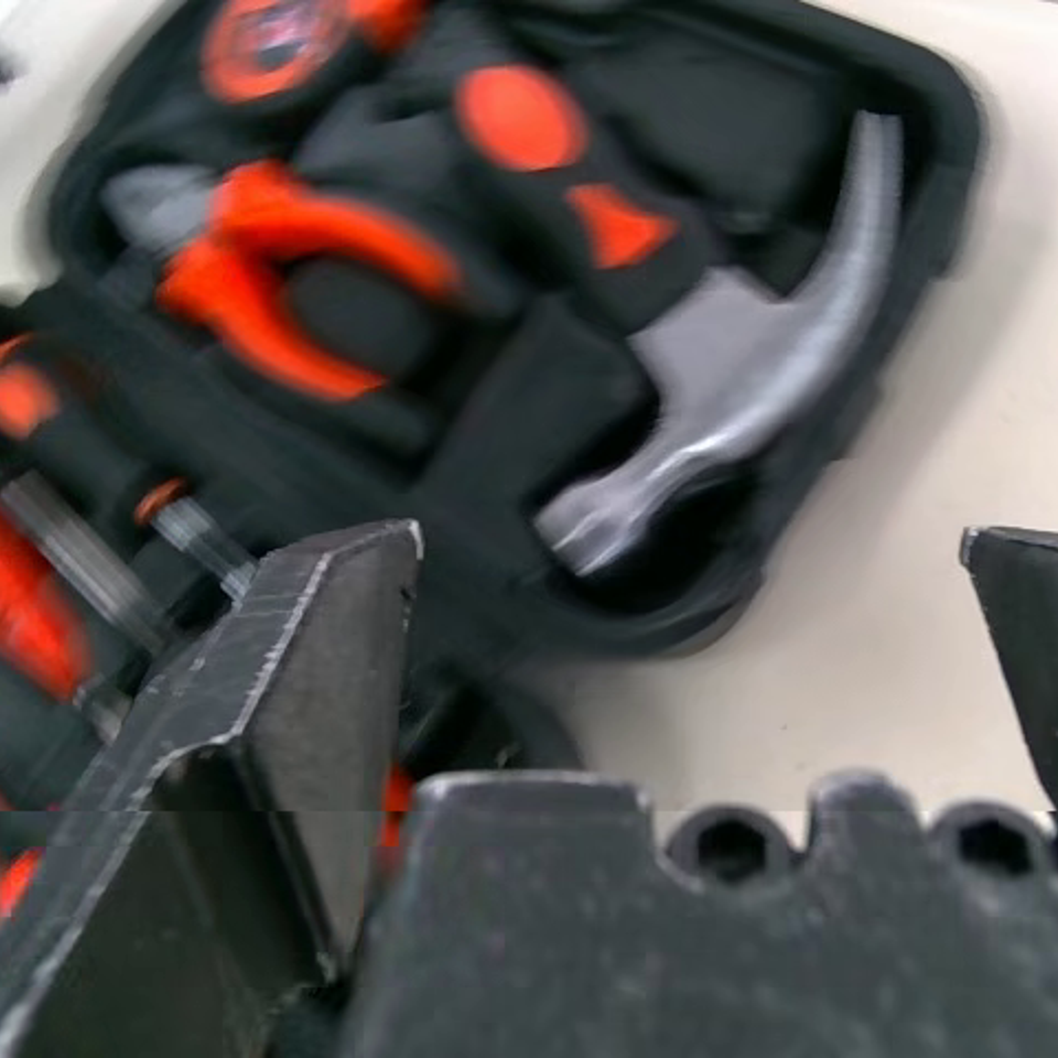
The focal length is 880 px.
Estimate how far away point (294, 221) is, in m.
0.198
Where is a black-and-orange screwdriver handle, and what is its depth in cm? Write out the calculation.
Pixel: (629, 243)
Edges: (526, 233), (614, 144)
Span in pixels = √((614 − 526)² + (233 − 144)²) = 125 px
Physical span ≈ 2.7 cm
Depth = focal length × physical span / span in pixels = 880 × 2.7 / 125 = 19.0 cm
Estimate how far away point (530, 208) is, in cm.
18.9
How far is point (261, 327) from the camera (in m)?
0.194
